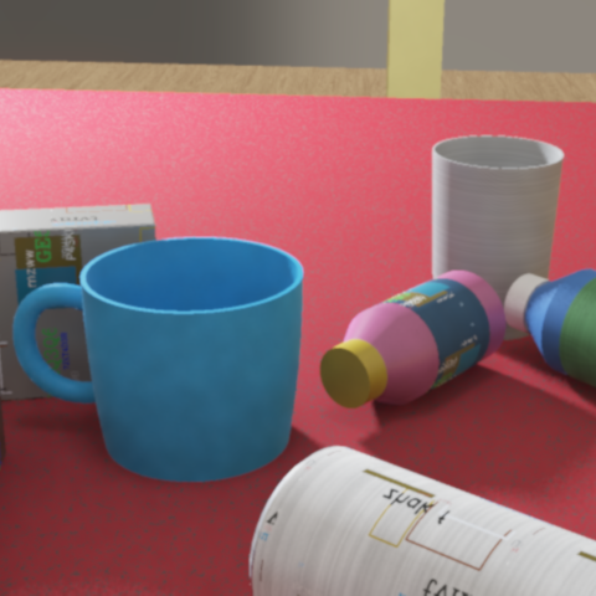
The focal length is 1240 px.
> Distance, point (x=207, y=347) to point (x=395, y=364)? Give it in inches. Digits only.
4.2
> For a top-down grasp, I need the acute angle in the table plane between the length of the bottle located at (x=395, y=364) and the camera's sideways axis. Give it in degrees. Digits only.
49
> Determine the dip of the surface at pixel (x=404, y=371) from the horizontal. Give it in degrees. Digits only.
86
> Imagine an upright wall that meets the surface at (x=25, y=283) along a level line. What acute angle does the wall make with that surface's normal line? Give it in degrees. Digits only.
90
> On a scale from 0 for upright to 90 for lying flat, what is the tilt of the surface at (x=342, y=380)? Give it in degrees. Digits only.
0
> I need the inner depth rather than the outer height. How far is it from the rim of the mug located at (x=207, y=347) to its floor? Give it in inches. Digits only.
3.0
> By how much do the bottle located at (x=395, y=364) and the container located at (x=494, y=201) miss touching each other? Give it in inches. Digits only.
0.9
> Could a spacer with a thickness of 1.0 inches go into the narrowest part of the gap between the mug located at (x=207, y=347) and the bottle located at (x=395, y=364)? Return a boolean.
False
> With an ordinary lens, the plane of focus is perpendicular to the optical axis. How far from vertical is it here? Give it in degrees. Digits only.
21
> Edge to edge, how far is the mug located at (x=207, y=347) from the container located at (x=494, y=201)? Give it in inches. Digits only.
5.0
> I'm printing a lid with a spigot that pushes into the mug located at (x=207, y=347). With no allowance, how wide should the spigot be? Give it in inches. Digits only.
3.6
